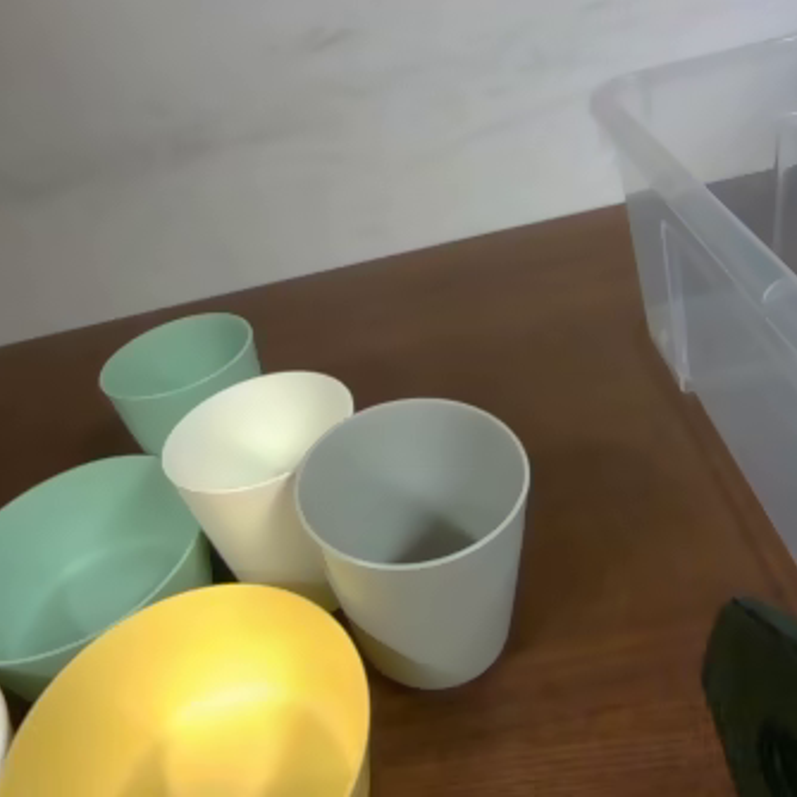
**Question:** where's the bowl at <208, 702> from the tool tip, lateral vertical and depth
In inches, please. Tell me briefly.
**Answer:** Roughly 2.0in left, 6.6in down and 5.3in forward.

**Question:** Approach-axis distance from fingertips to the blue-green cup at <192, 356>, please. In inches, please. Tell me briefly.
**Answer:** 11.8in.

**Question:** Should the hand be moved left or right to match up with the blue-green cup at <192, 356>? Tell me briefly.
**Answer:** I'm going with left.

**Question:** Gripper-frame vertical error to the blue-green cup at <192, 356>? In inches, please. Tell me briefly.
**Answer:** Shift 4.0in down.

